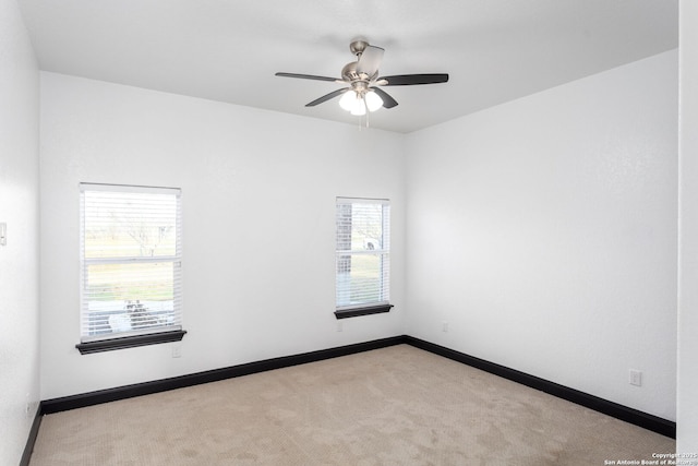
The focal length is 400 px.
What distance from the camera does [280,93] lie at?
145 inches

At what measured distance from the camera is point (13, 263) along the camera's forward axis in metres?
2.10

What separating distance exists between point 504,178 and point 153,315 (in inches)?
140

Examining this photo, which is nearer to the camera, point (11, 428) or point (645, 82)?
point (11, 428)

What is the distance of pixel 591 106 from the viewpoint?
329 cm

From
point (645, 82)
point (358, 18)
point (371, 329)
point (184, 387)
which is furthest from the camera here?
point (371, 329)

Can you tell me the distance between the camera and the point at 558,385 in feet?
11.5

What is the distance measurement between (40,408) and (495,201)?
431 centimetres

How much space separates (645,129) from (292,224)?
3183 mm

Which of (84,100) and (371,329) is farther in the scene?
(371,329)

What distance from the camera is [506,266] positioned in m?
3.99

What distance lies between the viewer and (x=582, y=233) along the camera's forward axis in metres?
3.36

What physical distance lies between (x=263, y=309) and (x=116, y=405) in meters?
1.48

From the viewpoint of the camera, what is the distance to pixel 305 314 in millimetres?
4441

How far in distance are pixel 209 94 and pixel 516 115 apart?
2888mm

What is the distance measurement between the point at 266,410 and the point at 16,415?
160cm

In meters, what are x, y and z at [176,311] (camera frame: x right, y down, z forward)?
(-1.60, 0.73, 3.73)

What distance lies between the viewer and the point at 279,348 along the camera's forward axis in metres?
4.27

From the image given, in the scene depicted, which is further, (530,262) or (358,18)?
(530,262)

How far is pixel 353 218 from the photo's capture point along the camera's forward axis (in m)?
4.85

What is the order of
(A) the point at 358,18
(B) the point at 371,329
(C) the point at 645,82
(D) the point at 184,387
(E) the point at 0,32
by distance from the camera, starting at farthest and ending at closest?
(B) the point at 371,329
(D) the point at 184,387
(C) the point at 645,82
(A) the point at 358,18
(E) the point at 0,32

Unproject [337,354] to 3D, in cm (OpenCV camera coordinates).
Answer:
(-13, 138, 460)

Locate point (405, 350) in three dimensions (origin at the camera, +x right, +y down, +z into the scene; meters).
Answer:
(0.67, 1.41, 4.84)
